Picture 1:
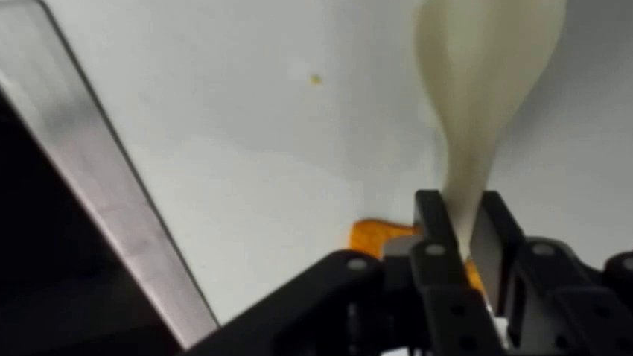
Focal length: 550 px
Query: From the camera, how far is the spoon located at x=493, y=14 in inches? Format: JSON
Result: {"answer_in": 5}
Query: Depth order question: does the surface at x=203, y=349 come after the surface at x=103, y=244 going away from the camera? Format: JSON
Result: {"answer": false}
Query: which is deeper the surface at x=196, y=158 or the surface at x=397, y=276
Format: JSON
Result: {"answer": "surface at x=196, y=158"}
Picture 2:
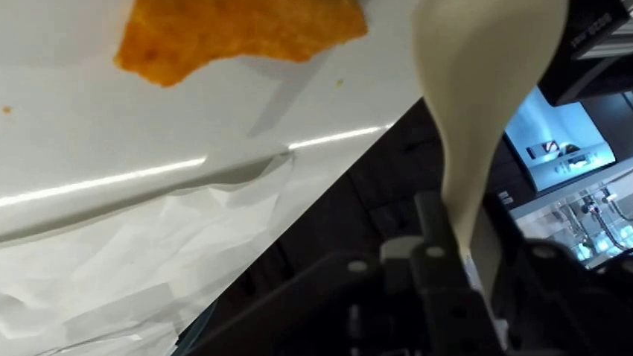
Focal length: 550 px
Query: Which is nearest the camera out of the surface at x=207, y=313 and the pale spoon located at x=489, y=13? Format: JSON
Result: {"answer": "pale spoon located at x=489, y=13"}
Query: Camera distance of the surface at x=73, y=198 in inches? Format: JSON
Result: {"answer_in": 7}
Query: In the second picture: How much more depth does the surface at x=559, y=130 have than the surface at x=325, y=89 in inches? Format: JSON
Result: {"answer_in": 72}
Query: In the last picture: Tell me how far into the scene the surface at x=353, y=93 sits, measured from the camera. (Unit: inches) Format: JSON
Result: {"answer_in": 7}
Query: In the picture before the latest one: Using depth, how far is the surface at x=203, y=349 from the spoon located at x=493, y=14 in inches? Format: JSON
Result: {"answer_in": 4}
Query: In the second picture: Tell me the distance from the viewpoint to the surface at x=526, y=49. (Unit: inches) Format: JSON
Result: {"answer_in": 5}
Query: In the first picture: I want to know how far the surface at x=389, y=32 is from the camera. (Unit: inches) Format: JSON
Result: {"answer_in": 5}
